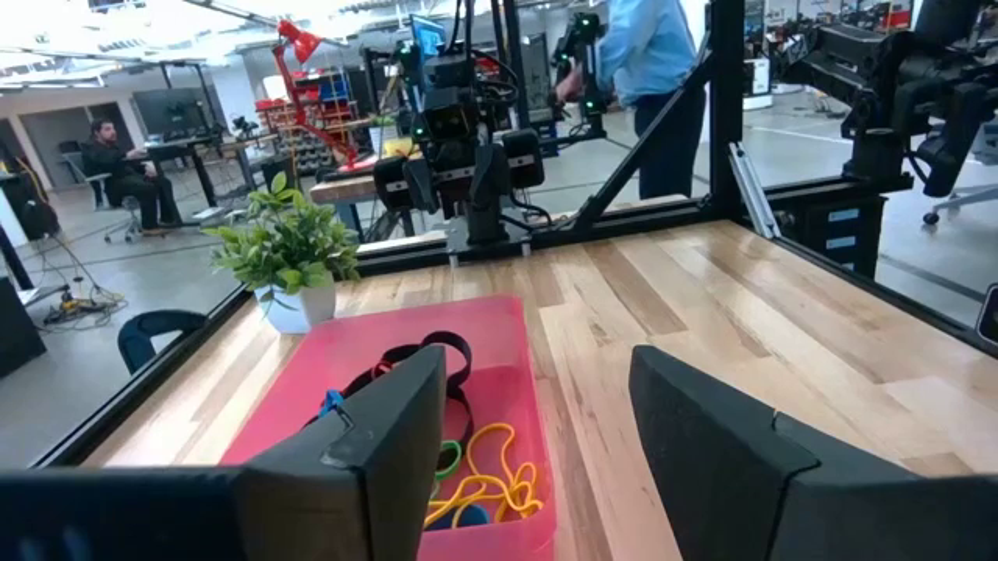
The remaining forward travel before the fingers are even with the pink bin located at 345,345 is 32 centimeters.
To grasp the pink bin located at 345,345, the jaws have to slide left.
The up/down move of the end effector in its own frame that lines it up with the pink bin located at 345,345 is 15 centimeters down.
